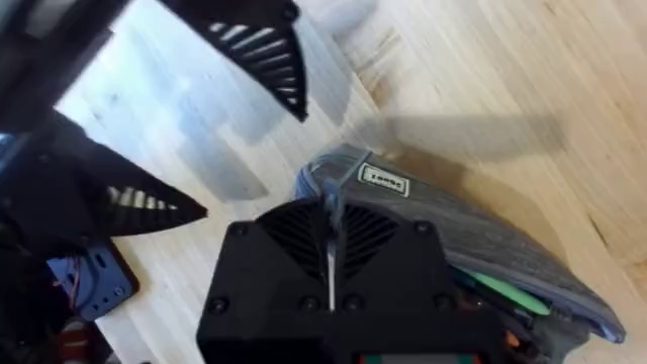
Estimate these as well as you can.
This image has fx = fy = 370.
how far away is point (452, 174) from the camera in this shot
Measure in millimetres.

Estimated at 306 millimetres.

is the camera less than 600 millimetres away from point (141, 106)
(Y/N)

Y

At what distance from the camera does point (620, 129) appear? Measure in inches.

Point (620, 129) sits about 11.1 inches away.

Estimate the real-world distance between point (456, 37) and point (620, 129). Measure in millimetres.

142 millimetres or so.

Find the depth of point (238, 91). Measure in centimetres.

The depth is 32.8 centimetres.

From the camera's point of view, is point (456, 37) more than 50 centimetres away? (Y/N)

N

